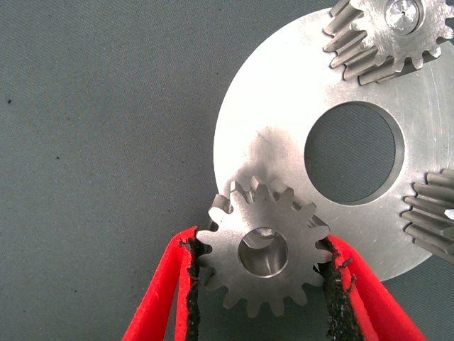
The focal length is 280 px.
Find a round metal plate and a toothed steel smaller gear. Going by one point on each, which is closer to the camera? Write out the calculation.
Round metal plate: pixel (286, 85), depth ≈ 13.1 cm
Toothed steel smaller gear: pixel (264, 256), depth ≈ 9.1 cm
Comparison: 9.1 < 13.1
Answer: toothed steel smaller gear
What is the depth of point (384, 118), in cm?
14.2
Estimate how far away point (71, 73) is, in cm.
13.1
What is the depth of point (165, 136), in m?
0.137
